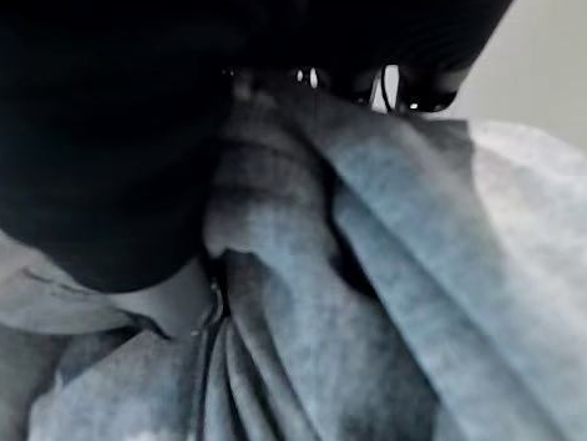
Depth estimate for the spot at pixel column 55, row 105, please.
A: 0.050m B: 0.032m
A
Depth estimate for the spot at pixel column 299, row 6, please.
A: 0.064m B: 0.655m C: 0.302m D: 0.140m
A
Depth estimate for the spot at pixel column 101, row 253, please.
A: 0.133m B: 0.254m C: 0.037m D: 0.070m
D
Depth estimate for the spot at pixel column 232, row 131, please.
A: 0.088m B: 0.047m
A
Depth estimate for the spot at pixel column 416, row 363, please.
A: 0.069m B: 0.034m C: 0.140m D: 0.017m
A
